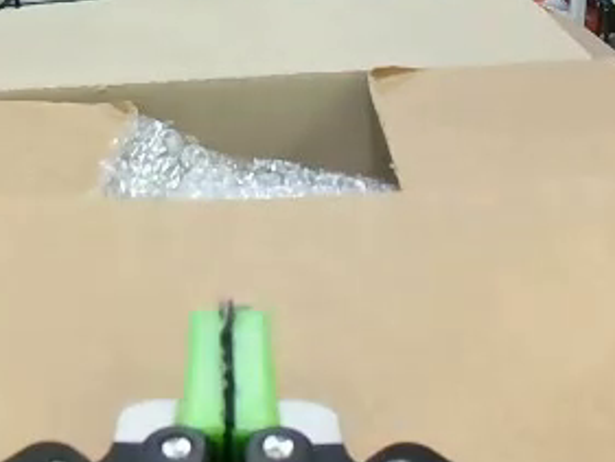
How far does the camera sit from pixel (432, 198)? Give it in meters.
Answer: 0.239 meters.
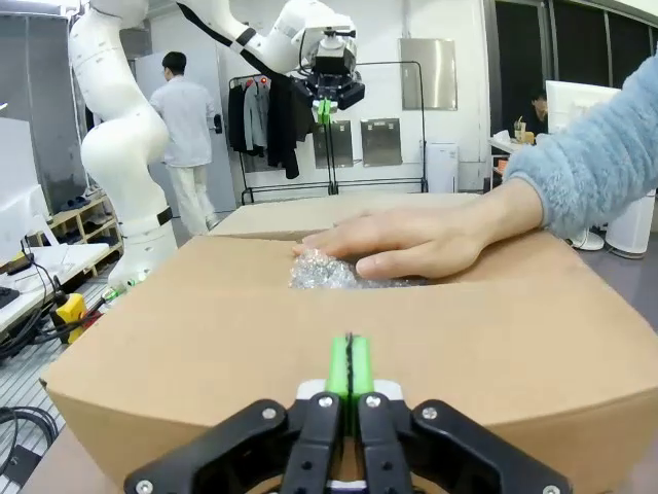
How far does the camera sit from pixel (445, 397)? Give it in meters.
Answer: 0.130 meters.
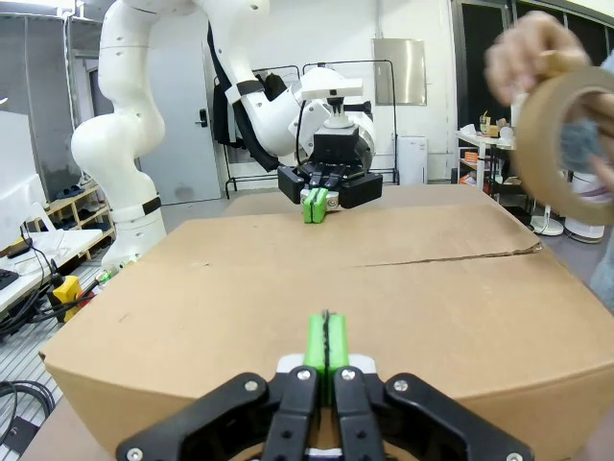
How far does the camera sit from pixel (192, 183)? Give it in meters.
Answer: 4.066 meters.
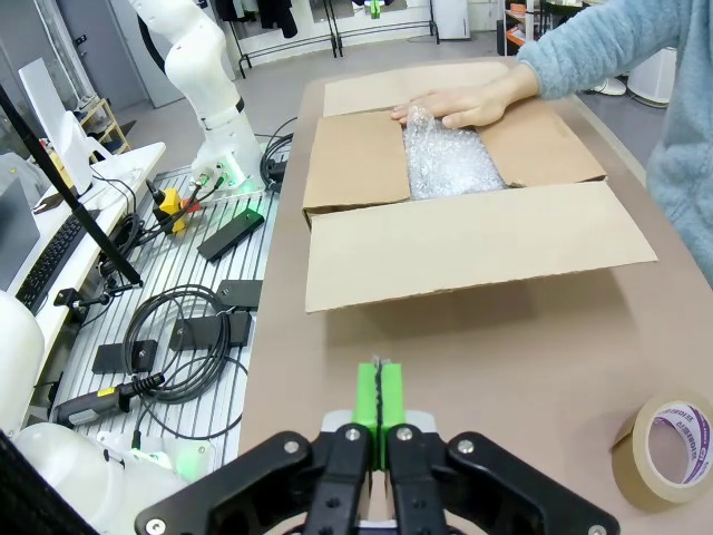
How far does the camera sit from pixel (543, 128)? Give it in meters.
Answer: 0.478 meters.
